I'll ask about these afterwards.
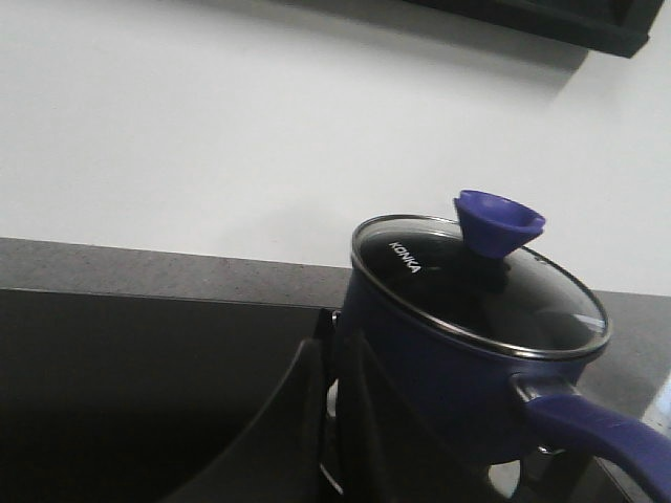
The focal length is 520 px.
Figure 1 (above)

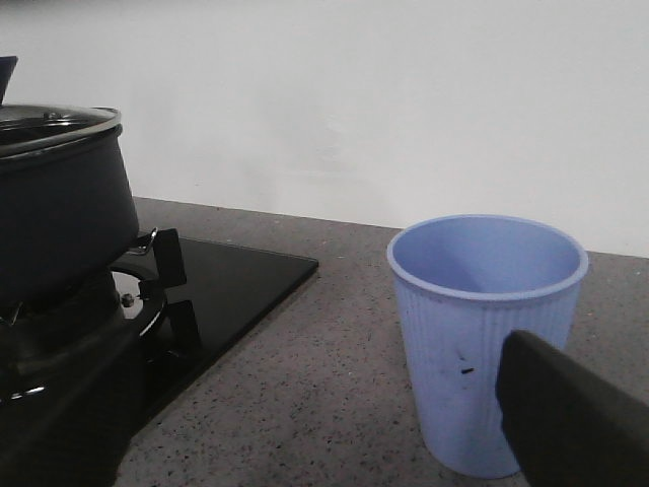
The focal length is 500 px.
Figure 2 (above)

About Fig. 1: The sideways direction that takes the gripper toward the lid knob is right.
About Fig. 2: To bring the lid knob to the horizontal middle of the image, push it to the right.
